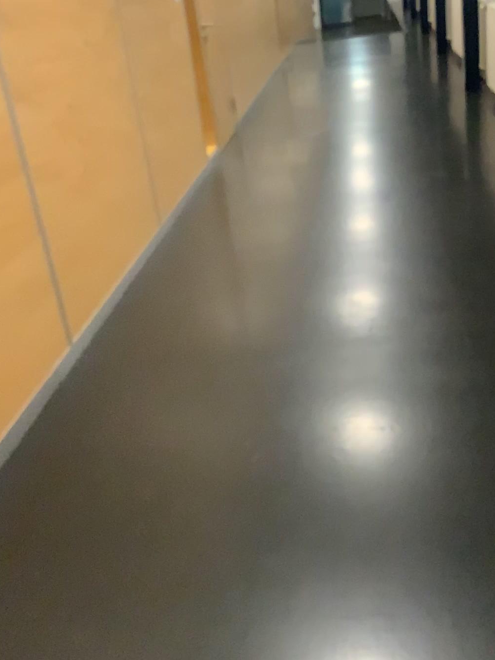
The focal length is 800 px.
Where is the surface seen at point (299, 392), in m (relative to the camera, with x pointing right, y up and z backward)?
(0.19, -0.22, -2.88)

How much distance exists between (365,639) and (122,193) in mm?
2916

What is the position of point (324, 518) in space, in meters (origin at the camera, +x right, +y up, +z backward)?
(0.22, -0.52, -2.23)

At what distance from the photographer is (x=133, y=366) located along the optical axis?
327 cm

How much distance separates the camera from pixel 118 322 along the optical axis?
3.69 meters

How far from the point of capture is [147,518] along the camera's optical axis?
7.69 ft

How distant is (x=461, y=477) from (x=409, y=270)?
164 cm

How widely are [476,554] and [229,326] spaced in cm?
172

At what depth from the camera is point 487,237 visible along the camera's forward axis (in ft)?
13.3

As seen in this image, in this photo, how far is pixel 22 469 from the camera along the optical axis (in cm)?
267

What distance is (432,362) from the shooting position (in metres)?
2.93

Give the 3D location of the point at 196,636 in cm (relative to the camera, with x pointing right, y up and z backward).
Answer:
(-12, -72, -190)

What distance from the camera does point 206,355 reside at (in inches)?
129

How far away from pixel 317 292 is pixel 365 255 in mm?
488

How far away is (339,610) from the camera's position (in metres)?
1.90

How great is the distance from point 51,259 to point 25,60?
0.78m

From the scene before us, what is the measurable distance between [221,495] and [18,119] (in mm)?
1618

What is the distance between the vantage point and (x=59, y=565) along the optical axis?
2212 mm
